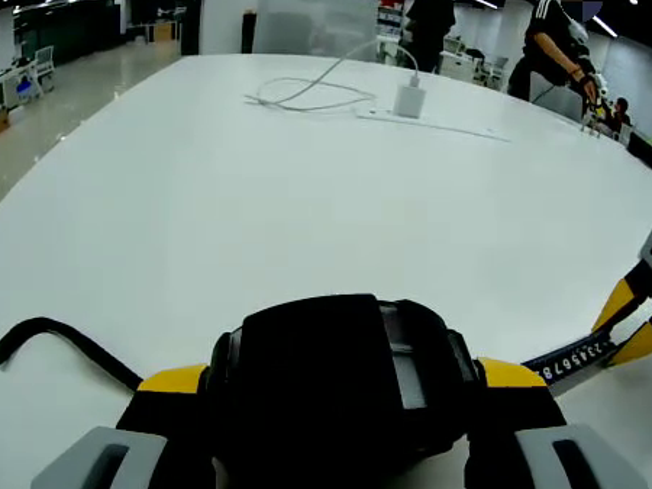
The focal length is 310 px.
What's the distance from my viewpoint to point 568,180? -> 40.0 centimetres
Can you tell if point 215,251 is more than 29 centimetres away from the camera? (yes/no) -> no
Point 357,238 and point 215,251: distance? -> 10.4 centimetres
Compute the depth of point 512,324 in camera coordinates. -> 17.9 centimetres
how far between point 568,180 and point 209,157 -> 55.4 centimetres
